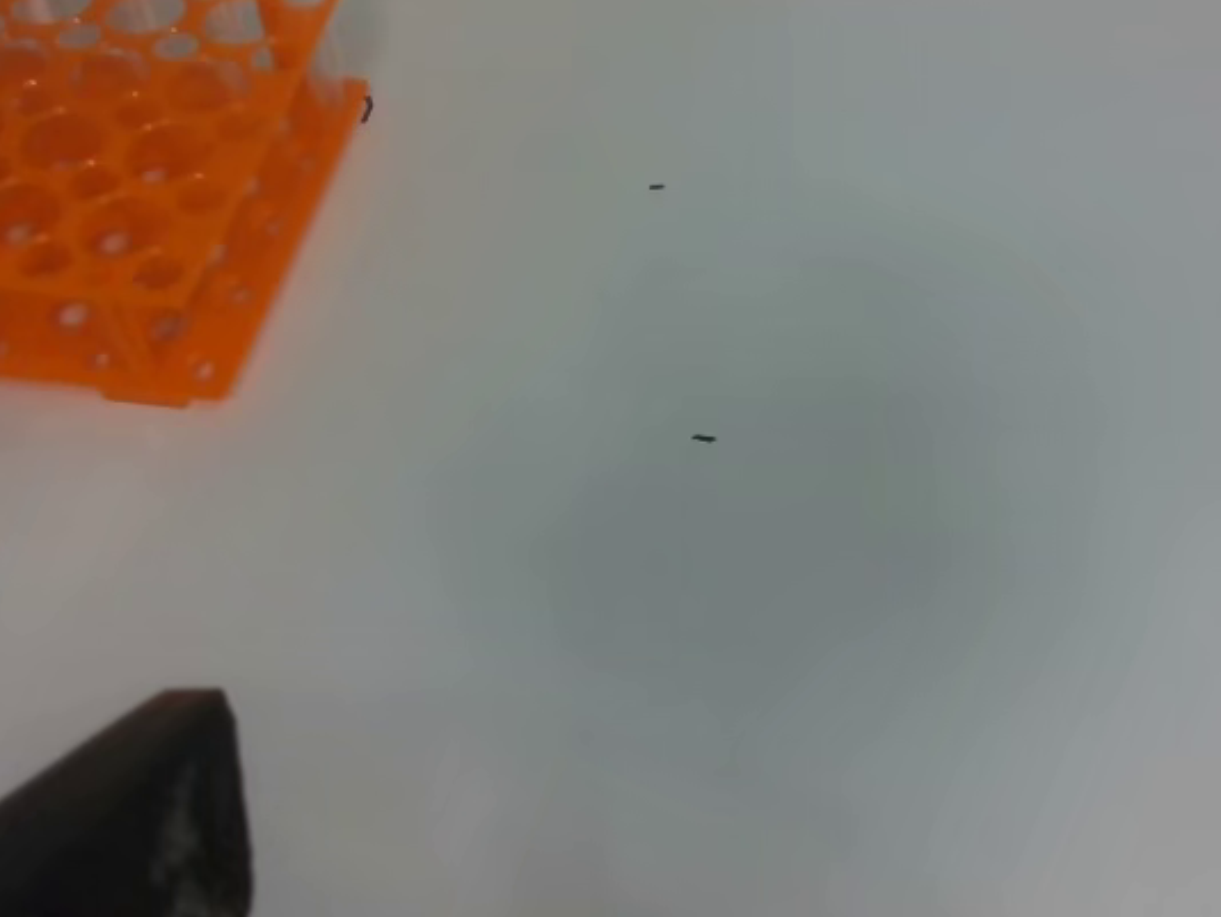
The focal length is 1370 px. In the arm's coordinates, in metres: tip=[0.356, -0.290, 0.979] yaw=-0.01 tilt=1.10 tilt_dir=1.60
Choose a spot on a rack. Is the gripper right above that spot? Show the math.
Rack: pixel (124, 222)
Going straight down, the gripper lands: below the picture
Offset right in the picture ≈ -0.210 m
Offset up in the picture ≈ 0.299 m
Picture right, in the arm's axes = (cos(yaw), sin(yaw)) = (cos(-0.01), sin(-0.01)) = (1.000, -0.010)
Picture up, in the arm's axes = (-sin(yaw), cos(yaw)) = (0.010, 1.000)
Move = offset right * picture right + offset up * picture up = -0.210 * (1.000, -0.010) + 0.299 * (0.010, 1.000) = (-0.207, 0.301) m
Goal = tip + move = (0.356, -0.290) + (-0.207, 0.301) = (0.149, 0.011) m
Distance to move = sqrt((-0.207)^2 + 0.301^2) = 0.365 m
Lined up (within 0.02 m)? 0.365 >= 0.02, so no
